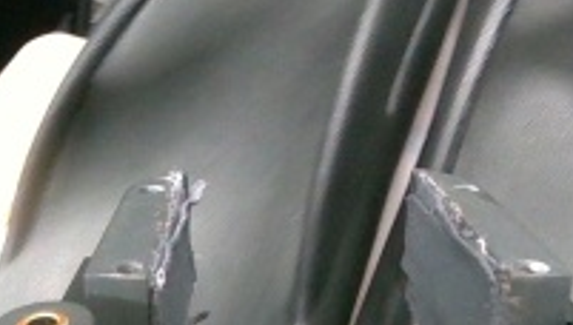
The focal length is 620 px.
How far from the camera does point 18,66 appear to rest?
1.641 feet

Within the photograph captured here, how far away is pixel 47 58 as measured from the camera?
49.9cm

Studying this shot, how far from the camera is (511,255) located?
0.254 feet

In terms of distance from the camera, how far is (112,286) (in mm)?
72

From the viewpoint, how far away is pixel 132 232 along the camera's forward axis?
8.3 cm

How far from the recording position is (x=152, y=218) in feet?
0.284
